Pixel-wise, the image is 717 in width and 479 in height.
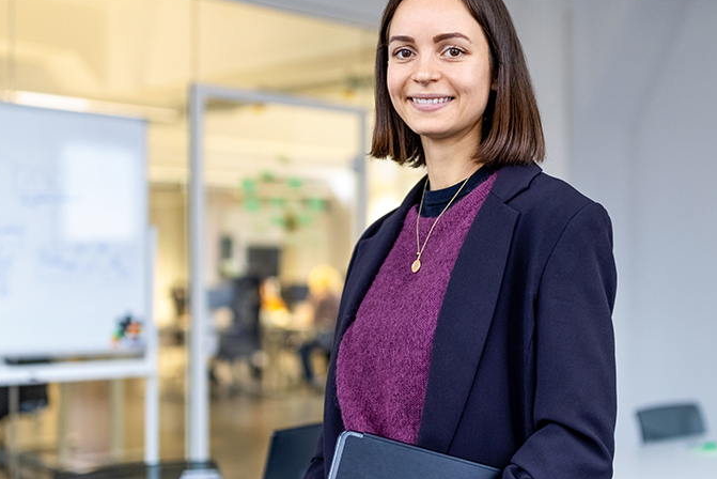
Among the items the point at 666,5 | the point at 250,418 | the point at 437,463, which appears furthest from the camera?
the point at 666,5

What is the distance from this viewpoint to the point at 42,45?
487cm

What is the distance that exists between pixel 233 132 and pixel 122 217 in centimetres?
104

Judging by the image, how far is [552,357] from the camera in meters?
1.24

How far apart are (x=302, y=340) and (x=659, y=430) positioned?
2464mm

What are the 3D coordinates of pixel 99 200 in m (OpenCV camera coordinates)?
(-1.08, -0.16, 4.69)

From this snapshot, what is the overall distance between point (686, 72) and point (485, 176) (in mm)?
5948

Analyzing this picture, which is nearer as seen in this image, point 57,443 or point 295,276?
point 57,443

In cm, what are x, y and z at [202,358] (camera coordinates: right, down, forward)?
(-77, 59, 545)

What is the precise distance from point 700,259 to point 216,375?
322 cm

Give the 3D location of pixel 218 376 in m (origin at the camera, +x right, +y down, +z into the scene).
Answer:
(-0.72, 0.71, 5.63)

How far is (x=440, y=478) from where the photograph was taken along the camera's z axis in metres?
1.24

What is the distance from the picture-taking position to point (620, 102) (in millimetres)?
6975

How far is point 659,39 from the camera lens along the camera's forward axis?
6888 millimetres

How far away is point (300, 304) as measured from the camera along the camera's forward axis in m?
6.05

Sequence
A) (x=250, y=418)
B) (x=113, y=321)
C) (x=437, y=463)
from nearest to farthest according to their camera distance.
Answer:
(x=437, y=463) → (x=113, y=321) → (x=250, y=418)

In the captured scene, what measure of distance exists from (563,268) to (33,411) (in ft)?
13.2

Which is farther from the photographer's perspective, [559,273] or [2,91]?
[2,91]

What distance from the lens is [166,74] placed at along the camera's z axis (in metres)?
5.35

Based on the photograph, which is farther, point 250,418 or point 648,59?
point 648,59

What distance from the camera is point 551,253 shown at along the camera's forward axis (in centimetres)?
127

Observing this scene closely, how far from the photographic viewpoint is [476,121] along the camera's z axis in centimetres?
142

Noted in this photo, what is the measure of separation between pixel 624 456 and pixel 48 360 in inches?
99.9
